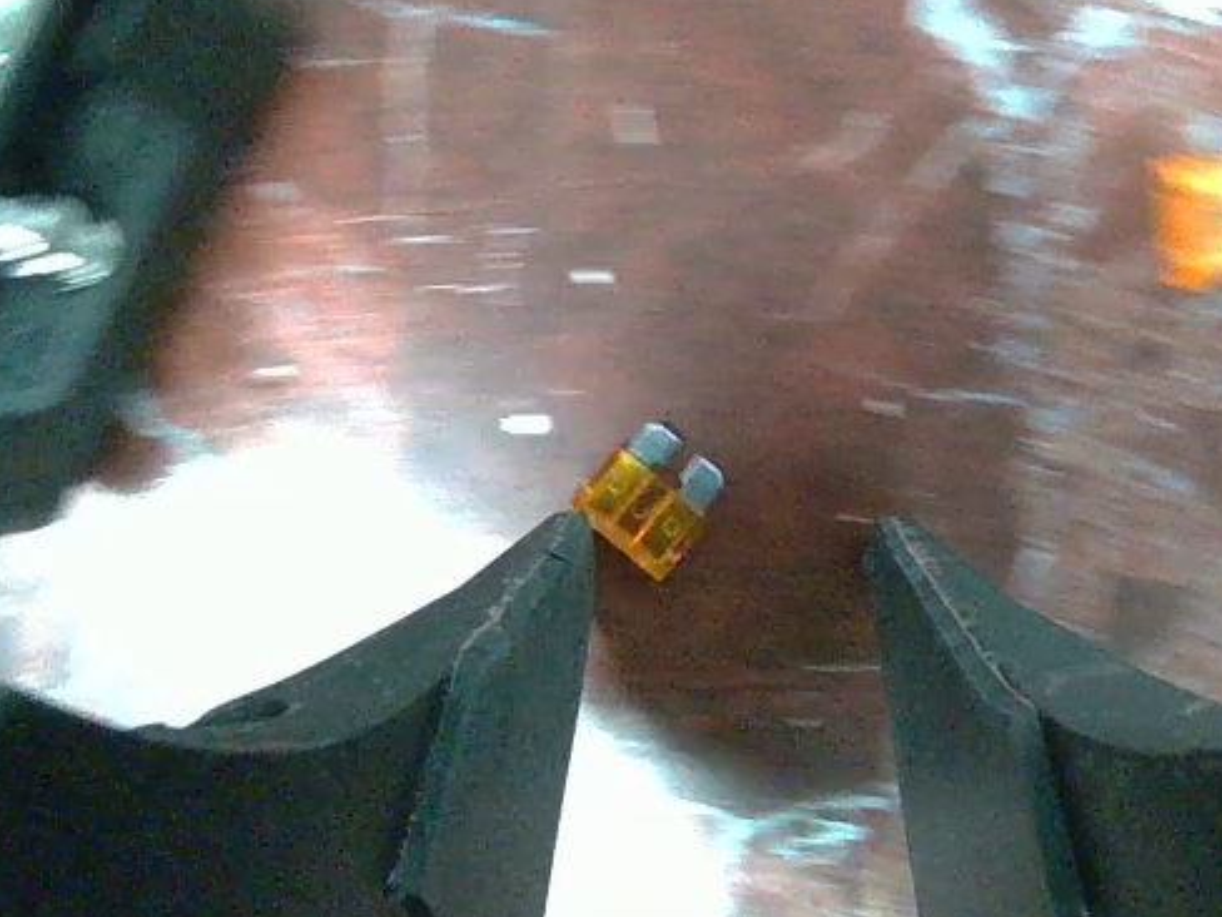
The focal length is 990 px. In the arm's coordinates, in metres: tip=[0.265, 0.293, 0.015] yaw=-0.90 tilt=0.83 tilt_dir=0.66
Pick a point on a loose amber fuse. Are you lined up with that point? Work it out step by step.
Loose amber fuse: at (647, 504)
Where the gripper would land if lowered vertically: (703, 532)
Error right in the image ≈ -0.008 m
Error up in the image ≈ 0.004 m
Image right, in the arm's axes = (cos(yaw), sin(yaw)) = (cos(-0.90), sin(-0.90)) = (0.622, -0.783)
Image up, in the arm's axes = (-sin(yaw), cos(yaw)) = (0.783, 0.622)
Move = error right * image right + error up * image up = -0.008 * (0.622, -0.783) + 0.004 * (0.783, 0.622) = (-0.002, 0.009) m
Goal = tip + move = (0.265, 0.293) + (-0.002, 0.009) = (0.263, 0.302) m
Length of the move = sqrt((-0.002)^2 + 0.009^2) = 0.009 m
Lined up (within 0.02 m)? 0.009 < 0.02, so yes
